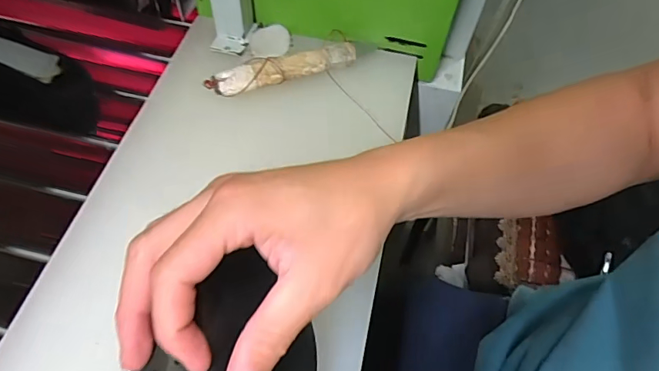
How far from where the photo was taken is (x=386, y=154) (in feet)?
0.87

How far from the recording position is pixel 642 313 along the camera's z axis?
0.26 m

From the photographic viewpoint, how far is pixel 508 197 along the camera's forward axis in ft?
1.00

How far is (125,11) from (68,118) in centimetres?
18.0

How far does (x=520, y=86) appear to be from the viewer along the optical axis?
162.0 cm

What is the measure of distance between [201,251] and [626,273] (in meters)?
0.25

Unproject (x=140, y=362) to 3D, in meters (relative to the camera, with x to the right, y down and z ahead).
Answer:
(-0.095, 0.090, 0.232)

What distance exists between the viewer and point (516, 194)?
306 millimetres

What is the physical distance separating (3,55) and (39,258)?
19.7 cm

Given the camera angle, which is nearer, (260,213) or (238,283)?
(260,213)

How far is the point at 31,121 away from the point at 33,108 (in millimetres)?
18

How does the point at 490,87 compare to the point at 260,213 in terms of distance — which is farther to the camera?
the point at 490,87

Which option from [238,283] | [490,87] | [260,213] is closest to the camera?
[260,213]

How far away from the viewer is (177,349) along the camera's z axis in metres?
0.21

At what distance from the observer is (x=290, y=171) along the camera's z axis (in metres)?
0.24

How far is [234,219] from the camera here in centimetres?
21.6

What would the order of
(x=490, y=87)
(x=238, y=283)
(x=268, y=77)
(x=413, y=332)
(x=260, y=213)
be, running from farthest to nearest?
(x=490, y=87)
(x=413, y=332)
(x=268, y=77)
(x=238, y=283)
(x=260, y=213)

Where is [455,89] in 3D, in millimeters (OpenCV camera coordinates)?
(137, -104, 500)

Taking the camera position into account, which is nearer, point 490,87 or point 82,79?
point 82,79

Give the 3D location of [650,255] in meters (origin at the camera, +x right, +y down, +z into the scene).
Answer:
(0.190, 0.041, 0.271)

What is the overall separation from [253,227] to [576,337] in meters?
0.22

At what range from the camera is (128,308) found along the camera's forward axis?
23.2cm

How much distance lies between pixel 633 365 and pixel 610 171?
0.14m
